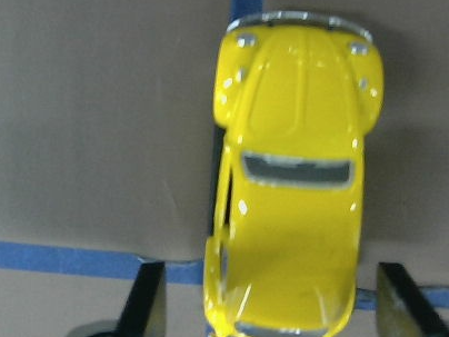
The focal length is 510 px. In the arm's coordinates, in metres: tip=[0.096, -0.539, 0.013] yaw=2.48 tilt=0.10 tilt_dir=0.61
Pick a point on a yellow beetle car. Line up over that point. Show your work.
Yellow beetle car: pixel (299, 73)
Going straight down, the gripper lands at: (269, 287)
Gap right in the picture ≈ 0.008 m
Gap up in the picture ≈ 0.068 m
Picture right, in the arm's axes = (cos(yaw), sin(yaw)) = (cos(2.48), sin(2.48)) = (-0.789, 0.614)
Picture up, in the arm's axes = (-sin(yaw), cos(yaw)) = (-0.614, -0.789)
Move = gap right × picture right + gap up × picture up = 0.008 × (-0.789, 0.614) + 0.068 × (-0.614, -0.789) = (-0.048, -0.049) m
Goal = tip + move = (0.096, -0.539) + (-0.048, -0.049) = (0.048, -0.588) m
Distance to move = √((-0.048)² + (-0.049)²) = 0.069 m
Lined up before the move (within 0.02 m)? 0.069 ≥ 0.02, so no
